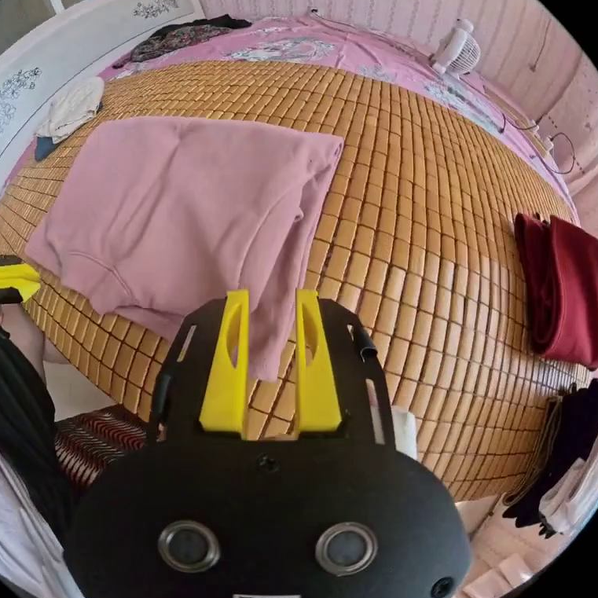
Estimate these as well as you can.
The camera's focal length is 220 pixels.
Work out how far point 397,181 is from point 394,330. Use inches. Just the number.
8.3
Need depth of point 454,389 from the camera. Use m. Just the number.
0.215
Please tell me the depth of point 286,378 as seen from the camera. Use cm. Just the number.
20.9
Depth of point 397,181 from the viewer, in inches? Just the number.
10.9
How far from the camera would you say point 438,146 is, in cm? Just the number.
31.3
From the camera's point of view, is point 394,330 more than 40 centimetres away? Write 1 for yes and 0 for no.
0
